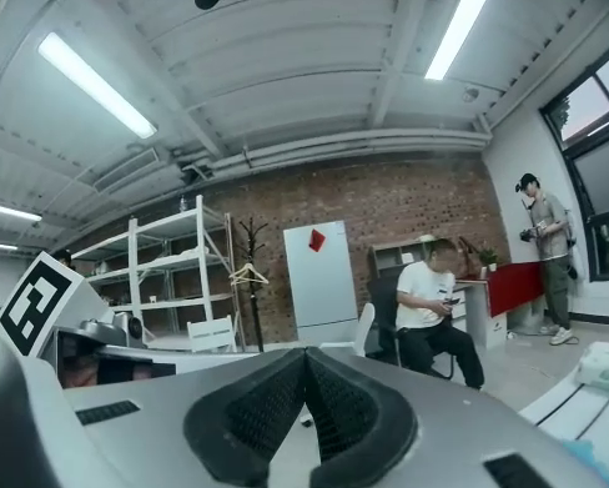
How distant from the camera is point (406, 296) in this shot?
49.88 inches

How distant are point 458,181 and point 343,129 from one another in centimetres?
175.0

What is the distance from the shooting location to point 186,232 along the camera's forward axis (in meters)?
2.237

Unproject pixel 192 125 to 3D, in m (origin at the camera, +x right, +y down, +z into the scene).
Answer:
(-1.081, -1.174, 1.539)

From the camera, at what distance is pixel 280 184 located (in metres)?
2.352

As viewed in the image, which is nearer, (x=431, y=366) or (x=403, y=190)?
(x=431, y=366)

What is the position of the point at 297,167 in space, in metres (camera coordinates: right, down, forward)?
(-0.088, -0.989, 2.372)

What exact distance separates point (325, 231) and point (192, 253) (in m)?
1.212

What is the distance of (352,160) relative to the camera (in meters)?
2.332

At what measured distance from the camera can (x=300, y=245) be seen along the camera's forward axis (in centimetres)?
158.1

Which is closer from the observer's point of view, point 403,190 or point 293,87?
point 293,87

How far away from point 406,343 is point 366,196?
1.701 metres

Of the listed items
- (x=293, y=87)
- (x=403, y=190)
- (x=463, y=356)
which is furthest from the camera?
(x=403, y=190)

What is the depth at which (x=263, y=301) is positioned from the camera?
213.0 cm

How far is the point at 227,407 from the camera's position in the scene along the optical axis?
5.2cm

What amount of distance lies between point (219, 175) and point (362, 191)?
5.811 ft

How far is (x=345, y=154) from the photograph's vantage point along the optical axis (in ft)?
7.349

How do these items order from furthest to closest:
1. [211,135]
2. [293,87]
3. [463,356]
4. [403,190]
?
[403,190] > [211,135] > [293,87] > [463,356]

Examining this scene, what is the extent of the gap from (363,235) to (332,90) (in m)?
1.636

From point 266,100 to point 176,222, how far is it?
5.192 feet

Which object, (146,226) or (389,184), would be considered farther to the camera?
(389,184)

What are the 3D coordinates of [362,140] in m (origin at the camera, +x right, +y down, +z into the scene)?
(0.675, -1.221, 2.034)

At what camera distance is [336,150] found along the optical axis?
210.9 centimetres
